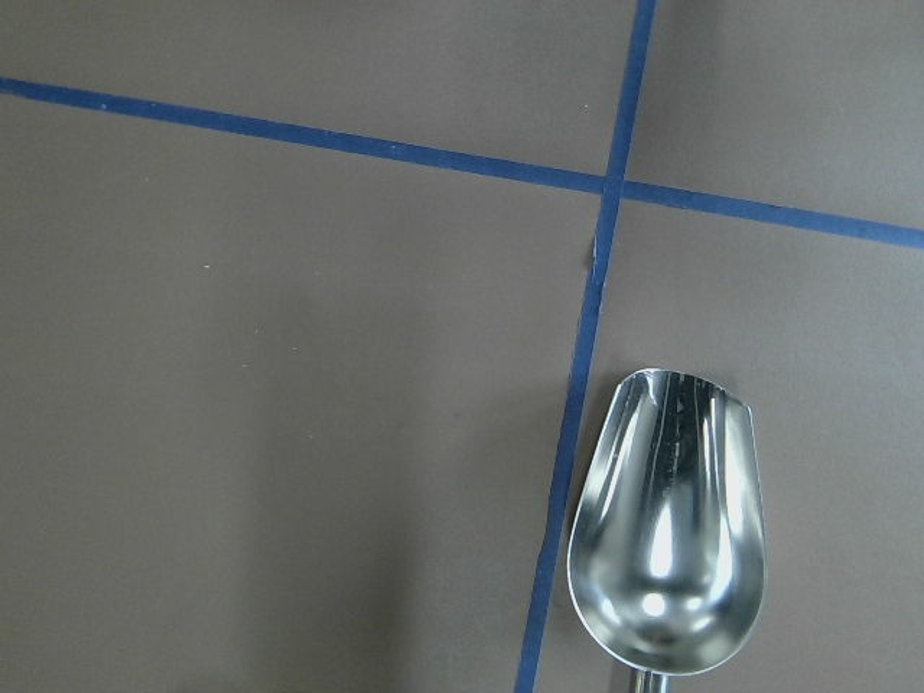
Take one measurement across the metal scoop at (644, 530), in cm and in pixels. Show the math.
Real size ≈ 9.9 cm
Endpoints: (571, 530), (763, 530)
Size in the image = 763 − 571 = 192 px
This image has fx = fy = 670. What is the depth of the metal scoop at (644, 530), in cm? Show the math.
Distance = focal length × real size / size in the image = 670 × 9.9 / 192 = 34.5 cm
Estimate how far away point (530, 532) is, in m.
0.367
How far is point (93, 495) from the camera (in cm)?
37.2
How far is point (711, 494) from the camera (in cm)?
34.7
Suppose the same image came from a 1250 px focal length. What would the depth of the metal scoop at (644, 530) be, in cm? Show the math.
Distance = focal length × real size / size in the image = 1250 × 9.9 / 192 = 64.5 cm
